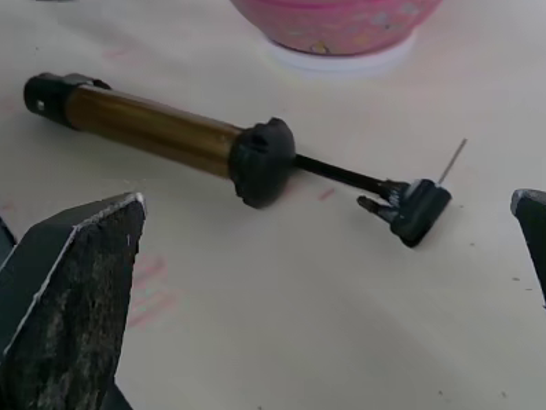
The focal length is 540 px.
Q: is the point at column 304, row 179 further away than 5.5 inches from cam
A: yes
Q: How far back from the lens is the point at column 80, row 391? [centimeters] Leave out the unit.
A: 7.1
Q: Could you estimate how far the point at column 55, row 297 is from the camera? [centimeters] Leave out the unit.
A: 6.6
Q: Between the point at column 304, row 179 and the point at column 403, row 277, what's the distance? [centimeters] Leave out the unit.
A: 7.8
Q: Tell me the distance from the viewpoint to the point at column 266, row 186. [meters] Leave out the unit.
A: 0.259
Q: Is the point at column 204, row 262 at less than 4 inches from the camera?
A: no
